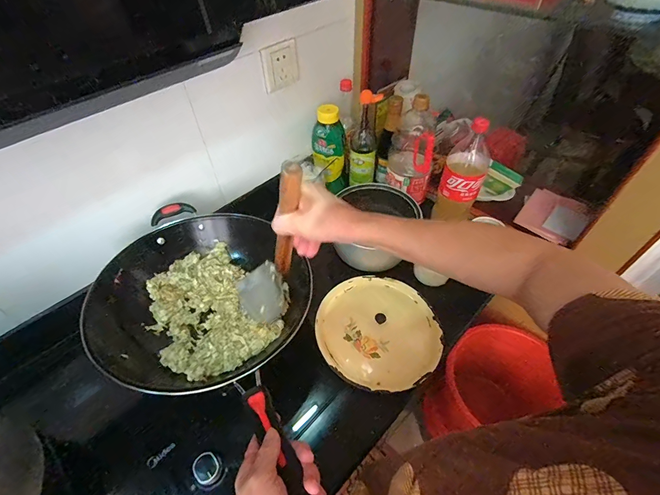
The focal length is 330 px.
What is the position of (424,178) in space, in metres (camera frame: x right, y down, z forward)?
(0.230, -0.171, 0.826)

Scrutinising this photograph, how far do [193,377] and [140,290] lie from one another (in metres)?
0.205

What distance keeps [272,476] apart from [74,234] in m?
0.657

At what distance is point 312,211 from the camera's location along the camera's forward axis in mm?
400

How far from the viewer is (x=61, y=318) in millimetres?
577

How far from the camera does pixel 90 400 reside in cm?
55.5

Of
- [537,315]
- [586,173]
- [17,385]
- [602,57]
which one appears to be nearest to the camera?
[537,315]

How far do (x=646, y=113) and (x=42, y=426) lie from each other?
4.271 feet

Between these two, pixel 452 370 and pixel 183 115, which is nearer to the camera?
pixel 183 115

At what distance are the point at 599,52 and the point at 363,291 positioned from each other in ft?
2.188

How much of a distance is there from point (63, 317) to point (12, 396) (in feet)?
0.444

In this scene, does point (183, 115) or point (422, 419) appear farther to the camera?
point (183, 115)

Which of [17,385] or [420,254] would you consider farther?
[17,385]

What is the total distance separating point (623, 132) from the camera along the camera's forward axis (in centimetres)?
86.2

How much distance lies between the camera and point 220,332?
23.24 inches

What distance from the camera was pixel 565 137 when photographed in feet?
3.374

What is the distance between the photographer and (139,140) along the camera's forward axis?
73.4 cm

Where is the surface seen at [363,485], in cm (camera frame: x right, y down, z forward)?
(3.8, 27.5, 38.9)

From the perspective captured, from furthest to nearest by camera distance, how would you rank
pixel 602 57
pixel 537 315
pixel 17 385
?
pixel 602 57 → pixel 17 385 → pixel 537 315

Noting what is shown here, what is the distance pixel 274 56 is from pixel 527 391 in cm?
88.8

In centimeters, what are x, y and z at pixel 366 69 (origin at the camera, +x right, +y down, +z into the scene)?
(9.1, -45.6, 85.0)

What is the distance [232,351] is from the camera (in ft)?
1.808

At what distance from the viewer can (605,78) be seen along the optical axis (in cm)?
71.9
